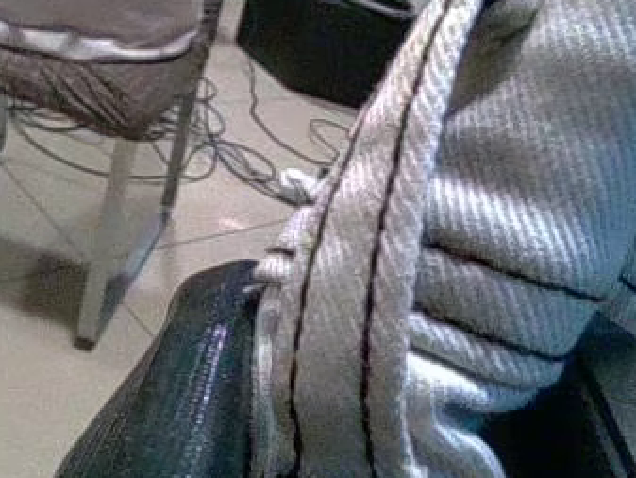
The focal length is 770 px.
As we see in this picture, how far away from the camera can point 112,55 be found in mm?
1033

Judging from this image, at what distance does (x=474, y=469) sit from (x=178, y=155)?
1.43 metres

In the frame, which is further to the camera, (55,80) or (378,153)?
(55,80)

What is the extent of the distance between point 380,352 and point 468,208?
0.02 meters

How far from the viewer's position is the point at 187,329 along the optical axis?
0.07m

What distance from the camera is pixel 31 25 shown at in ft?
3.23

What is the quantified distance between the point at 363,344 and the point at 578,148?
2.8 centimetres

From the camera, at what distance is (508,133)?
0.231 ft

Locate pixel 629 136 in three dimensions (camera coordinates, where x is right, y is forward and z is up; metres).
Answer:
(0.031, 0.075, 0.010)

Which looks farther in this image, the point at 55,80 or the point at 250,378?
the point at 55,80

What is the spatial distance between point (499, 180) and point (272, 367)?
0.03m

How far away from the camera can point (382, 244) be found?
0.07 metres

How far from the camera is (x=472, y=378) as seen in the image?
0.07 meters

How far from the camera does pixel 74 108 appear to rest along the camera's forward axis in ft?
3.22

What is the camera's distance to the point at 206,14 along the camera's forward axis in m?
1.27

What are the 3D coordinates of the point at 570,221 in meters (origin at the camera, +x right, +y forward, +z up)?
(0.023, 0.070, 0.002)

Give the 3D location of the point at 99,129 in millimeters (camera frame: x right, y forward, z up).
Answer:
(-287, 998, 144)

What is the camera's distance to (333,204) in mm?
70

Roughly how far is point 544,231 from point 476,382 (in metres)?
0.01

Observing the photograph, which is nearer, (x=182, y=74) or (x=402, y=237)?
(x=402, y=237)
